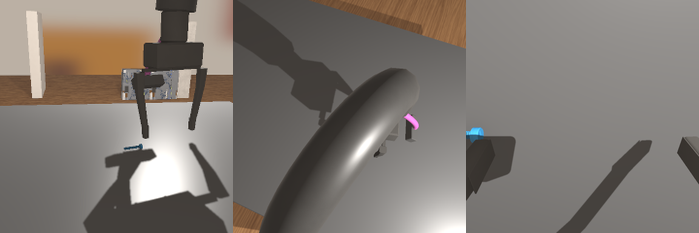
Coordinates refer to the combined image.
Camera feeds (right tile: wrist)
The distance from the camera to pixel (x=569, y=187) is 15.5 centimetres.
As for pixel (x=689, y=182) and pixel (x=473, y=109), the farther away is pixel (x=689, y=182).
In the real scene, pixel (x=473, y=109) and pixel (x=689, y=182) are separated by 16.9 centimetres, point to point.
Pixel (x=662, y=148) lies at roughly 13.7 centimetres from the camera.
For pixel (x=477, y=40) versus pixel (x=595, y=221), closer to the camera is pixel (x=477, y=40).
Pixel (x=477, y=40) and pixel (x=591, y=5) are 5.6 centimetres apart.
